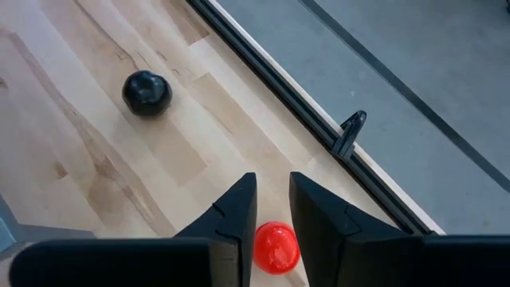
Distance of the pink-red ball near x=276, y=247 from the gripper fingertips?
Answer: roughly 18.6 cm
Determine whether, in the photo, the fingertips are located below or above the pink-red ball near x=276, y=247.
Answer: above
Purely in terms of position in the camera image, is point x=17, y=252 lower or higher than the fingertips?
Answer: lower
